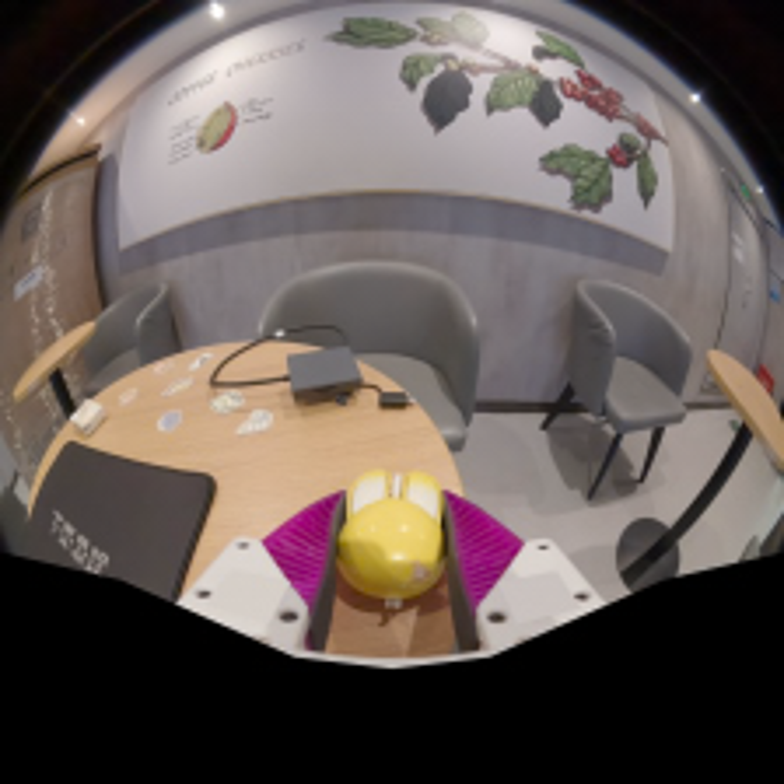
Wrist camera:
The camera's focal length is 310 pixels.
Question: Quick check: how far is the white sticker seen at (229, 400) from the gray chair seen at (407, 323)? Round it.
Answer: 82 cm

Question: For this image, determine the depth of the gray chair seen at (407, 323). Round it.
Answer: 106 cm

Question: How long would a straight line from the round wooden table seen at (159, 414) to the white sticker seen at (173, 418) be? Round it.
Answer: 3 cm

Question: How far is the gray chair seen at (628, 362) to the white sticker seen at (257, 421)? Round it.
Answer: 158 cm

